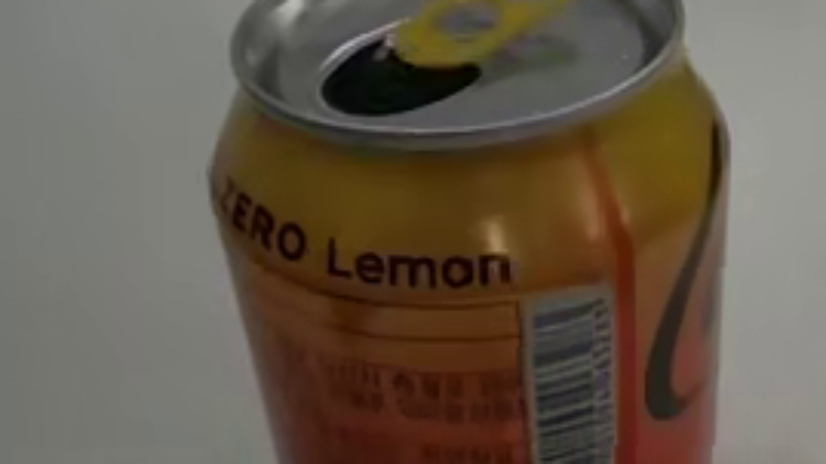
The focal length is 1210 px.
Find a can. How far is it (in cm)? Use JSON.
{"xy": [477, 259], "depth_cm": 12.9}
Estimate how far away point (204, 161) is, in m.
0.355
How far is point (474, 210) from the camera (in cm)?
12.8
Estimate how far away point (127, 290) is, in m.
0.304
